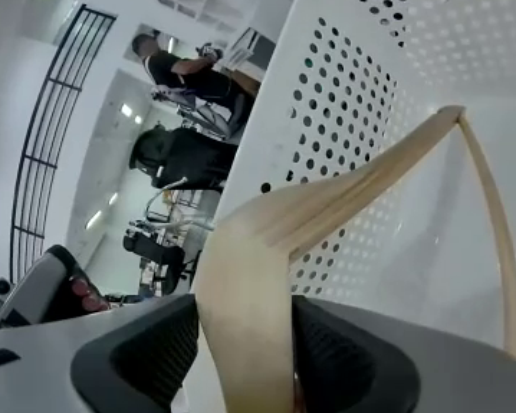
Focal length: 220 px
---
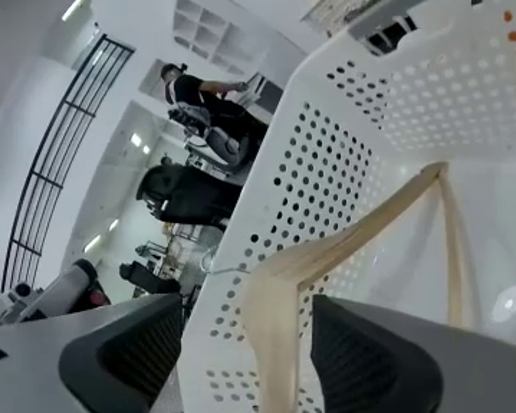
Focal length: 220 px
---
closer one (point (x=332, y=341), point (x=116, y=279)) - Point (x=332, y=341)
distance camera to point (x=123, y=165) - 3.794 meters
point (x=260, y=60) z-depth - 1.973 meters
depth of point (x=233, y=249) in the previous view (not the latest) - 0.107 meters
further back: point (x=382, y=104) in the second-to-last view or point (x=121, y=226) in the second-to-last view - Point (x=121, y=226) in the second-to-last view
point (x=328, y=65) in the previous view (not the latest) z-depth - 0.166 meters
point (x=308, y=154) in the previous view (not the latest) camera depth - 0.179 meters
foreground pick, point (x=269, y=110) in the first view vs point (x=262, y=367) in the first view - Point (x=262, y=367) in the first view
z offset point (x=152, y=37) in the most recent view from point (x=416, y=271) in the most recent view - 2.362 meters
